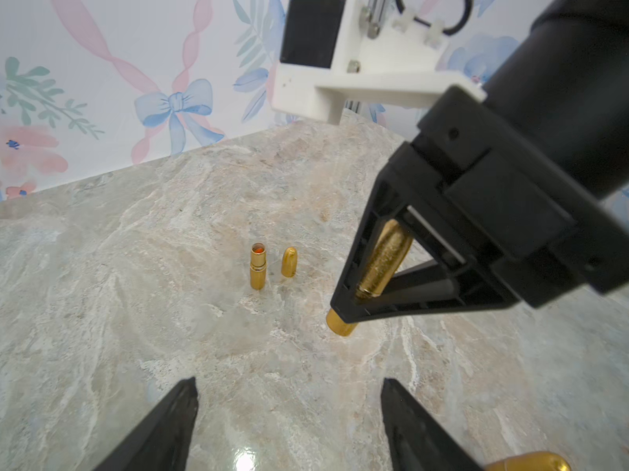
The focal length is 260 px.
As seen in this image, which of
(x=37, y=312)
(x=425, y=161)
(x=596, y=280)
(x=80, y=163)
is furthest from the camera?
(x=80, y=163)

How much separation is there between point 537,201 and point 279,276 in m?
0.288

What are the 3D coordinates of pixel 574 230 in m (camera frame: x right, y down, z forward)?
(0.066, -0.001, 0.074)

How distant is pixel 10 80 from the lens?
0.303 m

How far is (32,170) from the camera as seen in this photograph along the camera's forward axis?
14.27 inches

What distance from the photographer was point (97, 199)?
1.209 ft

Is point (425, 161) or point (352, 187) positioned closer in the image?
point (425, 161)

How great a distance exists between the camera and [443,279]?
12.8 centimetres

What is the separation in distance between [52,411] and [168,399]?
0.234 meters

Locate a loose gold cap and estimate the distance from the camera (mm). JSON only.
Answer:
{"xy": [288, 262], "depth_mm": 327}

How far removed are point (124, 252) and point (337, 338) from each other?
11.13 inches

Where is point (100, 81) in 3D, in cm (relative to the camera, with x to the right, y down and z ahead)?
(-32.2, -21.7, 37.0)

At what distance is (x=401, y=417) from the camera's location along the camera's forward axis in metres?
0.082

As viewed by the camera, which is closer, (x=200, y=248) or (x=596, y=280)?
(x=596, y=280)

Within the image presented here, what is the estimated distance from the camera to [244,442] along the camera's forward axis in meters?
0.215

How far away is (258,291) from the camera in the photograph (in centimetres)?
31.7

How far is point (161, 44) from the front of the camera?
40.2cm

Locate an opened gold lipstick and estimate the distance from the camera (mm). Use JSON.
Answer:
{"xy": [258, 264], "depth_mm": 291}

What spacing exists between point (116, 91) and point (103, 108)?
3.4 cm
